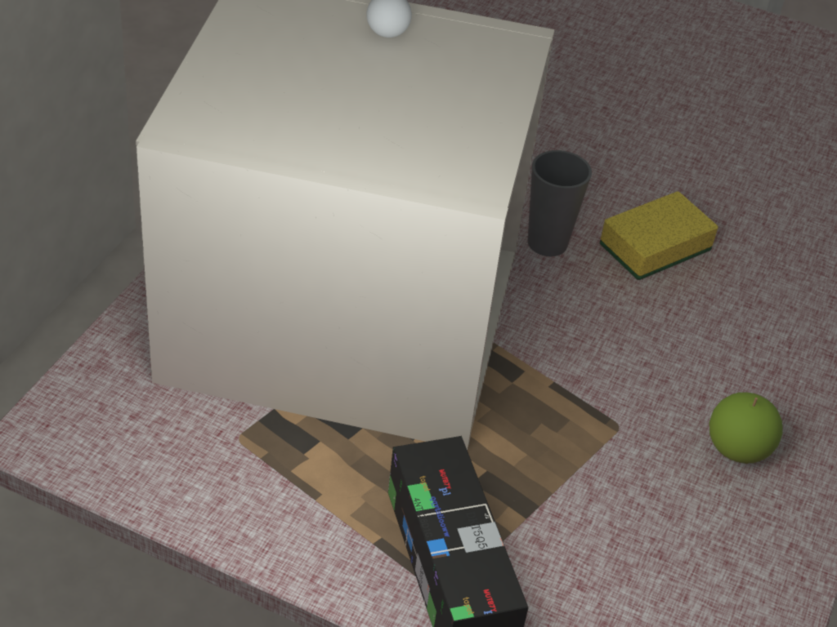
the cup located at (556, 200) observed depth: 5.1 ft
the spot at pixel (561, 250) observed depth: 5.3 ft
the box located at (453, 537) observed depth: 4.1 ft
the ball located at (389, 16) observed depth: 4.5 ft
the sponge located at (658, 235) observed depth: 5.3 ft
